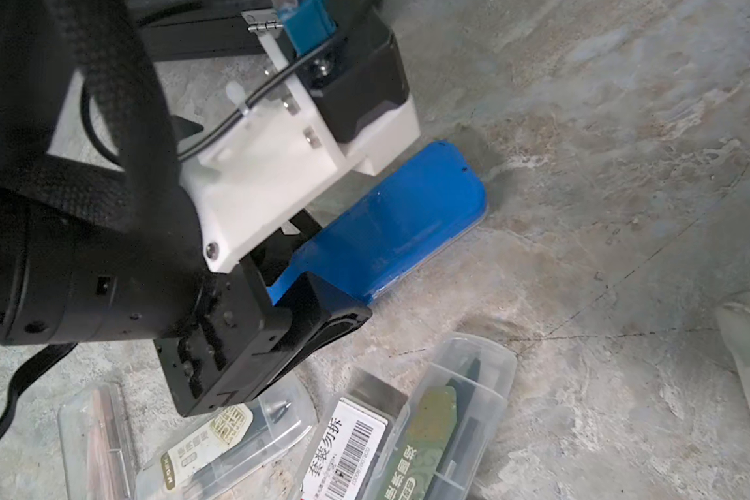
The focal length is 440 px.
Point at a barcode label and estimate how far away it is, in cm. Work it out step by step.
Location: (344, 452)
Edge pixels: (304, 475), (356, 497)
Size in the image = sqrt((356 - 304)^2 + (497 - 475)^2) = 56 px
Real size ≈ 3.0 cm
Distance from the camera = focal length * real size / size in the image = 440 * 3.0 / 56 = 23.6 cm
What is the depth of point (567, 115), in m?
0.25
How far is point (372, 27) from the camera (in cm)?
13.7
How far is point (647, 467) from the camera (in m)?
0.20
